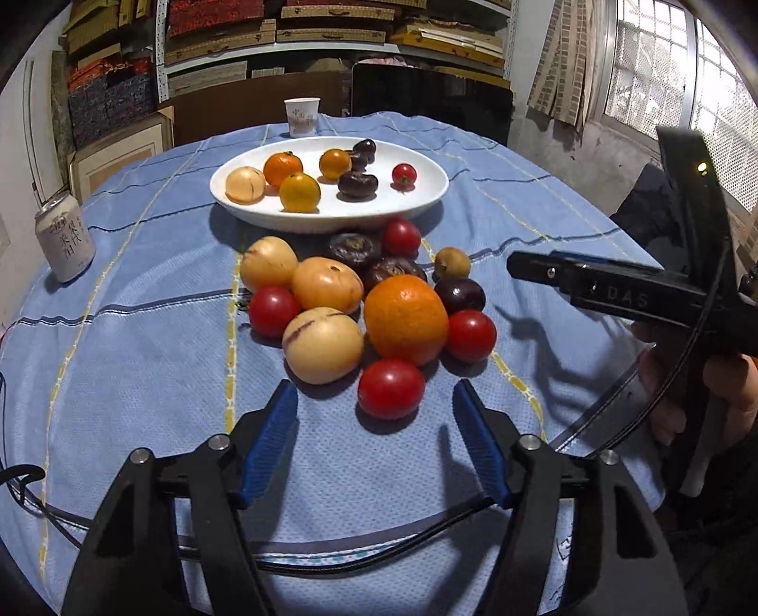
Prompt: Is the red tomato seen at 391,388 too wide to fit between the fingers when they open to 1.9 in? Return a boolean.
Response: false

Prompt: Horizontally in the photo, is the path from the pale yellow fruit seen at 269,261 to the red tomato seen at 391,388 to the right or to the left?
Response: right

Prompt: What vertical direction in the picture is the paper cup from the red tomato seen at 391,388, up or down?
Response: up

Prompt: Answer farther or closer: relative to the camera, which way must the pale yellow fruit seen at 269,261 move to reach the paper cup?
Response: farther

Prompt: Down or up in the picture: which way must the red tomato seen at 391,388 go to end up at the white plate seen at 330,217?
Response: up

Prompt: The paper cup stays put while the red tomato seen at 391,388 is moved to it. Is that move closer to the camera or farther from the camera?
Response: farther

Prompt: Compared with the white plate seen at 330,217, is the paper cup closer to the camera or farther from it?
Response: farther

Prompt: On screen, is the pale yellow fruit seen at 269,261 positioned down or up compared with the paper cup?
Response: down

